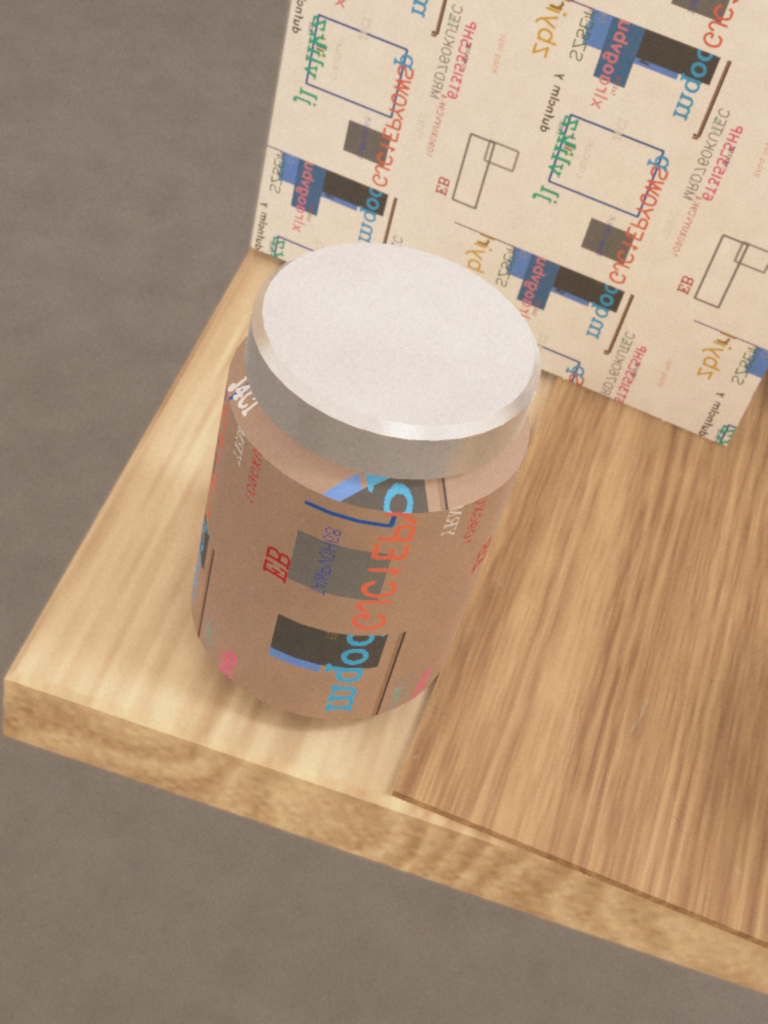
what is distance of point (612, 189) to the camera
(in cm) Point (612, 189) has a depth from the camera of 40.5 centimeters.
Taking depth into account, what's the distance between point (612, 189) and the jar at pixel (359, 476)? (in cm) A string stretched from point (612, 189) to the jar at pixel (359, 476) would measure 16.1 centimeters.
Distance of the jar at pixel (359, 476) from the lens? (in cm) From the viewpoint of this photo, the jar at pixel (359, 476) is 28.7 centimeters away.
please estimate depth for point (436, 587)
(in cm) From where the picture was taken, point (436, 587) is about 31.2 centimeters away.
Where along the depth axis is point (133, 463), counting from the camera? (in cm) Point (133, 463) has a depth from the camera of 39.4 centimeters.
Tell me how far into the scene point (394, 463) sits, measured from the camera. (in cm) The distance between the lens and point (394, 463) is 28.1 centimeters.
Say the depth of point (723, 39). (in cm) Relative to the camera, point (723, 39) sits at a depth of 36.7 centimeters.
